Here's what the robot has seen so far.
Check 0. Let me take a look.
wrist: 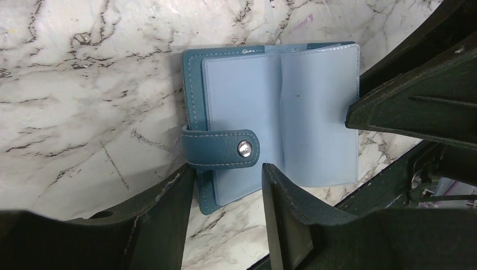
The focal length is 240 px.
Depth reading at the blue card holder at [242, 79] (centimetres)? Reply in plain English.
Maybe 14.8 cm.
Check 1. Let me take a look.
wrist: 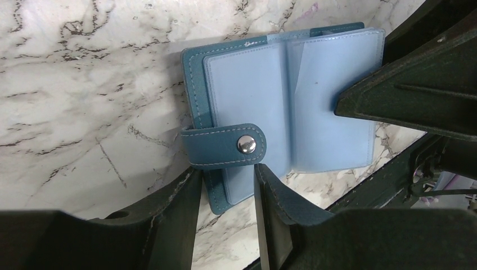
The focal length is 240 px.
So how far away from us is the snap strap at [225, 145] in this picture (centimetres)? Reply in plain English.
Maybe 12.8 cm.
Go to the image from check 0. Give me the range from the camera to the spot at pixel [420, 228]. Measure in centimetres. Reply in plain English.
Somewhere near 3.2 cm.
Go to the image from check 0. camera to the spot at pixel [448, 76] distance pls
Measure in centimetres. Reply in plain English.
Around 12.6 cm.
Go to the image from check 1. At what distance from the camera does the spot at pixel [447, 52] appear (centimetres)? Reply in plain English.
Around 12.2 cm.
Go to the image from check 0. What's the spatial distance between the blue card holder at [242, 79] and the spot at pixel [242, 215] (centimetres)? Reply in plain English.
It comes to 10.9 cm.
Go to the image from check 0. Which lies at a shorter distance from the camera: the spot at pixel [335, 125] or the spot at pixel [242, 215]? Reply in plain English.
The closer one is the spot at pixel [335, 125].
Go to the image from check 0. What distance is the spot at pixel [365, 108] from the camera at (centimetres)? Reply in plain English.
Its depth is about 14.3 cm.
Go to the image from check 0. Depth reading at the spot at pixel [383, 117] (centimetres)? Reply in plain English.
14.4 cm from the camera.
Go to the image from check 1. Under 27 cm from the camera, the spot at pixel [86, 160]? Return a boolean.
True
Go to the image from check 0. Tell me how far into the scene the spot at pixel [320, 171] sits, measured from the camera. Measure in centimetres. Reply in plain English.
Its depth is about 17.0 cm.
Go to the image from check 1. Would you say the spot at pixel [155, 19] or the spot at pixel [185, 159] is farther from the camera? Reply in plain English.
The spot at pixel [185, 159] lies farther out.
